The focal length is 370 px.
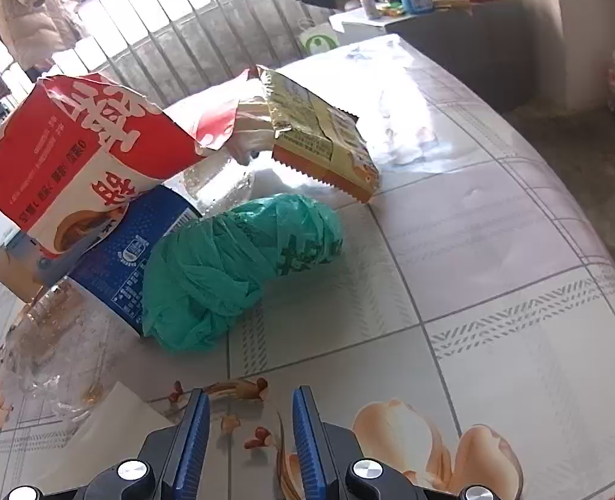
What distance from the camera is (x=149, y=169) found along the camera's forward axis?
0.17 meters

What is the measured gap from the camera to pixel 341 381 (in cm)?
15.6

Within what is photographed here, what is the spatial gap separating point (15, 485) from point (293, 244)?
9.76 inches

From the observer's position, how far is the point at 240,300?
0.564 ft

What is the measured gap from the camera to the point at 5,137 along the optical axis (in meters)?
0.16

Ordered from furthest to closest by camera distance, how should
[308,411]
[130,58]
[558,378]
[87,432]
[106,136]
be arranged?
[130,58] > [87,432] > [106,136] > [558,378] > [308,411]

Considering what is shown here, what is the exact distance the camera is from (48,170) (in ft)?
0.56

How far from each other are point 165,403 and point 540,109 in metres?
1.41

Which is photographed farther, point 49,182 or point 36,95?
point 49,182

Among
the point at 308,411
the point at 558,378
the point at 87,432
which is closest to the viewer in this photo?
the point at 308,411

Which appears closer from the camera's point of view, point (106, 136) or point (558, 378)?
point (558, 378)

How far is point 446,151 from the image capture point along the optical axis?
25.0 cm

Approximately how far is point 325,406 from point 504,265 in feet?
0.37

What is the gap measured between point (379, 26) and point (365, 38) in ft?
0.38

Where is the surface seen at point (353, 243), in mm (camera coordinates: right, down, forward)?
(27, -4, 214)

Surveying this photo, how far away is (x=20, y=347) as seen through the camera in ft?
0.86

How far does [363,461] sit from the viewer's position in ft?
0.24

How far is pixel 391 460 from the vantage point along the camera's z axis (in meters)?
0.12

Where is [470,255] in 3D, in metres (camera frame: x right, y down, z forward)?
(0.086, 0.000, 0.182)

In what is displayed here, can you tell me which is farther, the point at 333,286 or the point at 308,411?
the point at 333,286

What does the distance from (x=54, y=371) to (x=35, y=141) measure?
0.569 ft

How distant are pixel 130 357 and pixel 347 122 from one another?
0.730 ft

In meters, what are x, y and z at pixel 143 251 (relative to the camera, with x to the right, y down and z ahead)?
(-0.090, -0.001, 0.192)
